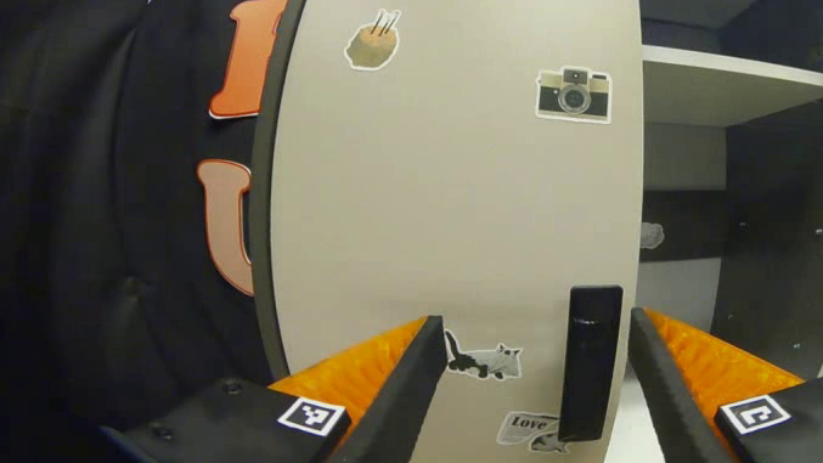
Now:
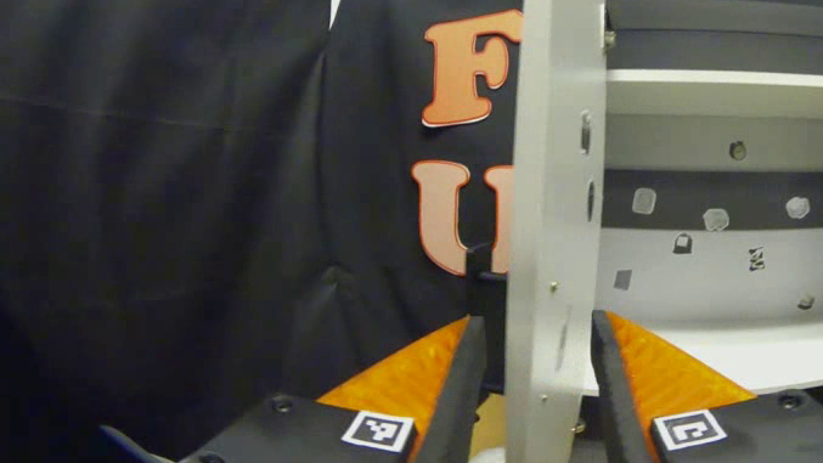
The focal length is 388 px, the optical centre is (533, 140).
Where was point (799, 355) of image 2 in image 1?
hidden
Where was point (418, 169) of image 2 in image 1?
[203, 169]
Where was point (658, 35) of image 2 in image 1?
hidden
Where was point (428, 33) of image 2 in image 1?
[234, 11]
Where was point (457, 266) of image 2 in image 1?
[245, 283]
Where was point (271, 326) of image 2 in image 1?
[82, 342]
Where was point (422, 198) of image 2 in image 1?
[207, 203]
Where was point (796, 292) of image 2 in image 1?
hidden
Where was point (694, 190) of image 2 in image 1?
hidden
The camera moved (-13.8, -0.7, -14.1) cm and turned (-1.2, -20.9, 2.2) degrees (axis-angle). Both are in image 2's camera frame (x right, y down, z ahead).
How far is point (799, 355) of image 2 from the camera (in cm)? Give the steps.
In image 1: hidden, so can't triangulate
Depth by eye ~ 40.1 cm
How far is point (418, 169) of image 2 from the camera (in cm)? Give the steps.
In image 1: (203, 169)
Lens distortion: too large to triangulate
Depth by eye ~ 93.8 cm
